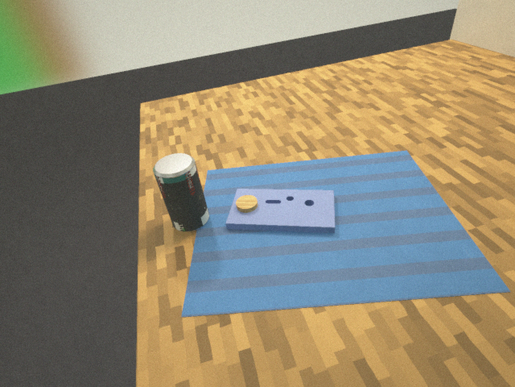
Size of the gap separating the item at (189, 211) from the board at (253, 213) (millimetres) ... 37
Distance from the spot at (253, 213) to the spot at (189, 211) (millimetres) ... 108
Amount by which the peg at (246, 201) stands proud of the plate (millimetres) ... 9
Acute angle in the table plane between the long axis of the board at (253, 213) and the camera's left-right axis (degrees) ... 9
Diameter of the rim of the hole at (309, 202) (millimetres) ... 17
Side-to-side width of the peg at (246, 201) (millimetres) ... 38
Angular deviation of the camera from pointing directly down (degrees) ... 52
